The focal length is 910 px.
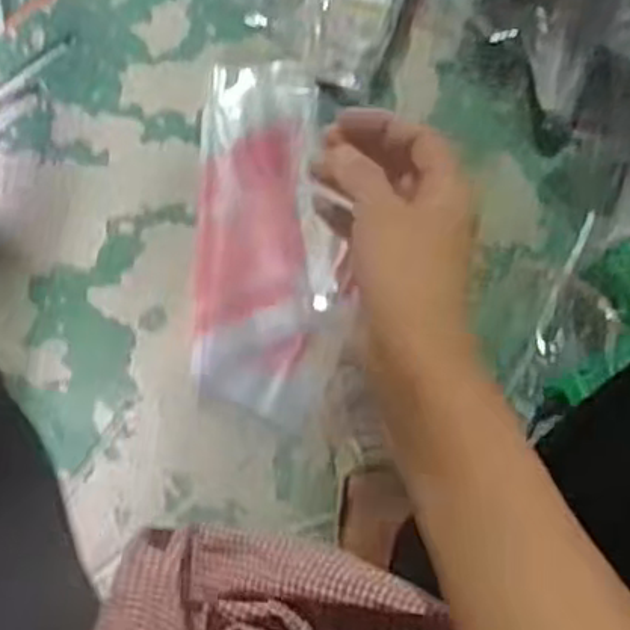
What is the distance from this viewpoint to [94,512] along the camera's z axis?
0.74 m

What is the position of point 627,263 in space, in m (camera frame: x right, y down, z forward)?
(0.247, -0.042, 0.754)

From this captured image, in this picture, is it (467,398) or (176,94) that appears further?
(176,94)

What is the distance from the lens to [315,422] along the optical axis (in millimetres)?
779

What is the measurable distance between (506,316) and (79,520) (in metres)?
0.40

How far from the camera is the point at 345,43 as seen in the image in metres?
0.77

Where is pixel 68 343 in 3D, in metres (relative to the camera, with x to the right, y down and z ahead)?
(-0.203, 0.024, 0.738)

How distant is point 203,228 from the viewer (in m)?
0.76

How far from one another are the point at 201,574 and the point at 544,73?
51.1 centimetres

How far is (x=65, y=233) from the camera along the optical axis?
73.9cm

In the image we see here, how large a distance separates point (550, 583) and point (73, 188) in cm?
52.3

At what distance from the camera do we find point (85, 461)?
2.429 feet

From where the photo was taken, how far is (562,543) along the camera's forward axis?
0.36 metres

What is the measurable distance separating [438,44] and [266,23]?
15.1cm

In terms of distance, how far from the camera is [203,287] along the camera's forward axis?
2.482ft

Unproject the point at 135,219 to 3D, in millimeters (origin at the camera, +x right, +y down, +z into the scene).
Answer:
(-151, -80, 752)

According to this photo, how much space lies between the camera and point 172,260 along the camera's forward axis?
2.478 ft

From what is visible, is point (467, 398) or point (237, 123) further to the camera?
point (237, 123)

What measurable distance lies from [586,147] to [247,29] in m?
0.31

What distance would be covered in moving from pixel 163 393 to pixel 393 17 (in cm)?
36.8
